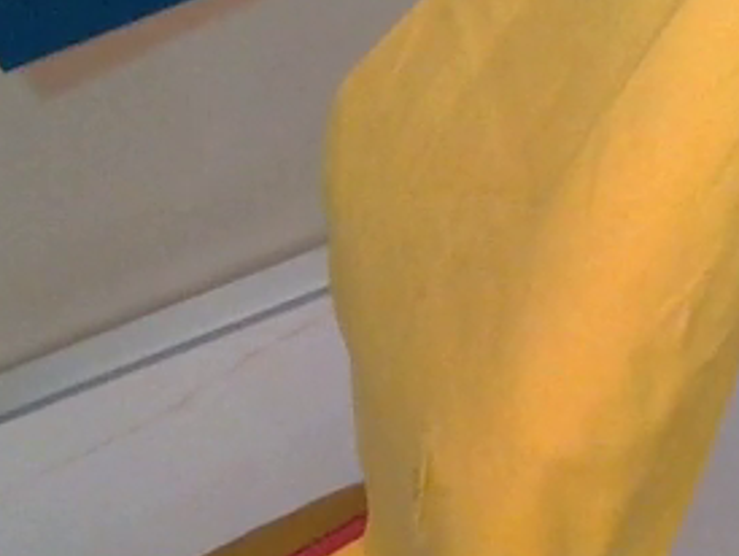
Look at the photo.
* **the point at (x=713, y=117) camera distance:** 98 mm.
* **the point at (x=613, y=41)-to-point at (x=222, y=524) depth gap:** 315 mm.
* **the point at (x=713, y=117) to the yellow napkin located at (x=556, y=287) straight line:** 22 mm.
* **depth to the yellow napkin located at (x=556, y=287):** 97 mm.
* **the point at (x=308, y=333) depth (from camera):** 454 mm.
* **the point at (x=710, y=63) distance from viewpoint:** 98 mm.
